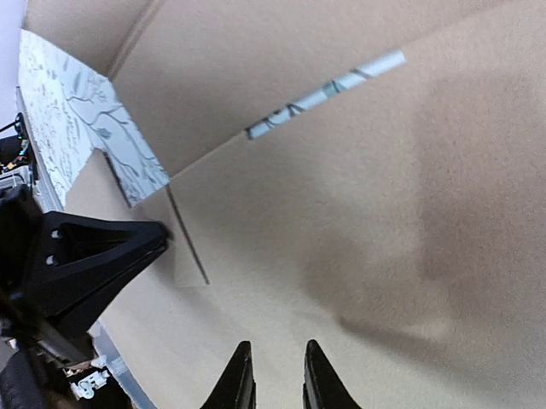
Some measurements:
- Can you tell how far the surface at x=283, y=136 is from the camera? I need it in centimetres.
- About 9.8 centimetres.
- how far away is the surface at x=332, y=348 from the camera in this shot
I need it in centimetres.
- Somewhere near 11.3 centimetres.
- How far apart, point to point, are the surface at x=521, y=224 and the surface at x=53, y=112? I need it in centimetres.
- approx 41.5 centimetres
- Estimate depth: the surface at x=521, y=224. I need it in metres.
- It's about 0.060 metres away.
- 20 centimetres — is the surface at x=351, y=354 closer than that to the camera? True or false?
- true
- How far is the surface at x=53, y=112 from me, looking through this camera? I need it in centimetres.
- Approximately 27.2 centimetres.
